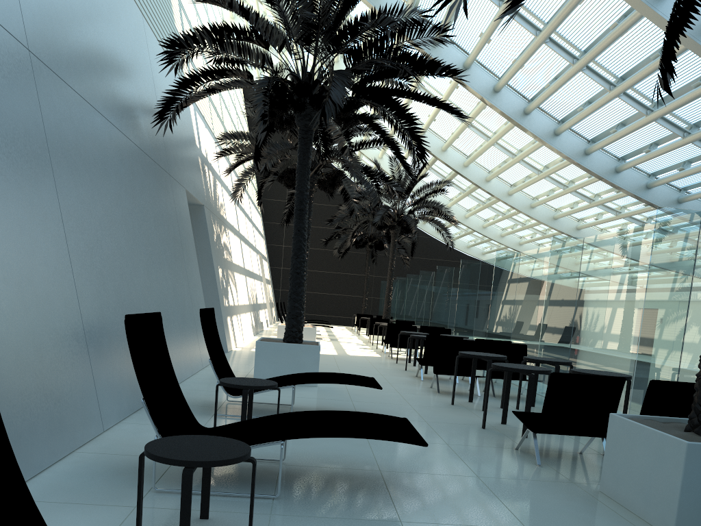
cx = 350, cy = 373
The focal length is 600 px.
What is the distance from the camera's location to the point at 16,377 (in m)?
4.00

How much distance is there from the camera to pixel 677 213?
647 cm

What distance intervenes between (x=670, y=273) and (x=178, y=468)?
5528mm

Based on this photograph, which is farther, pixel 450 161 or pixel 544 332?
pixel 450 161

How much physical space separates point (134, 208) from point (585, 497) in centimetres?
616

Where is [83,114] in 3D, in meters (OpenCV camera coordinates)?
(-2.73, -2.64, 6.08)

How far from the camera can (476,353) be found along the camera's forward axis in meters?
8.73

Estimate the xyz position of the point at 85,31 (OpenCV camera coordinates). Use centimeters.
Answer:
(-291, -376, 655)

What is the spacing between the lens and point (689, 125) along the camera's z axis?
502 inches

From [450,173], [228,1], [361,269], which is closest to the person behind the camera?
[228,1]

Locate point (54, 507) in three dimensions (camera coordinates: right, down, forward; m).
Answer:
(-1.75, 0.79, 3.53)

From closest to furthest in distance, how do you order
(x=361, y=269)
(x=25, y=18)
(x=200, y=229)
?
(x=25, y=18) → (x=200, y=229) → (x=361, y=269)

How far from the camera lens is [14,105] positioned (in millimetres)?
4558

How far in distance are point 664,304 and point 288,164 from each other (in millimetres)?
9426

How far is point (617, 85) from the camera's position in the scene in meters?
12.3

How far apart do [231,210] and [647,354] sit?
14563 mm

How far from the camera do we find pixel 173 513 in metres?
3.60

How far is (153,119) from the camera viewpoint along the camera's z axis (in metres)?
9.28

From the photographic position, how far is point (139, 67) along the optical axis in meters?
8.91

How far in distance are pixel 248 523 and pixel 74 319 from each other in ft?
8.90

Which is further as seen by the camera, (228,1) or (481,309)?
(481,309)

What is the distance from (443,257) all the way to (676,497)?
103 feet

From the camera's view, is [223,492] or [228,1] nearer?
[223,492]
